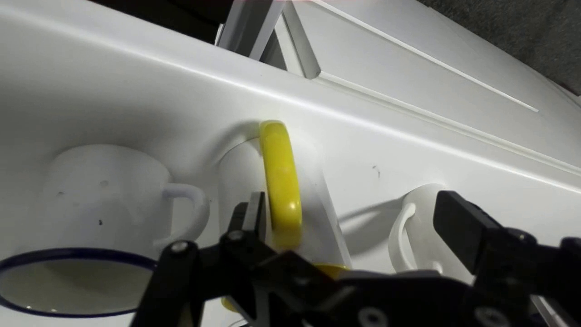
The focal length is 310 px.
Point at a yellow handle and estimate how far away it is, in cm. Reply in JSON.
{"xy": [280, 176], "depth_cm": 15.1}
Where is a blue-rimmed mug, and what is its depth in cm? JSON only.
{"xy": [95, 216], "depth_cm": 16.2}
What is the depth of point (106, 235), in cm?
15.8
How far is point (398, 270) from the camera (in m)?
0.246
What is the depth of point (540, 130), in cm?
50.6
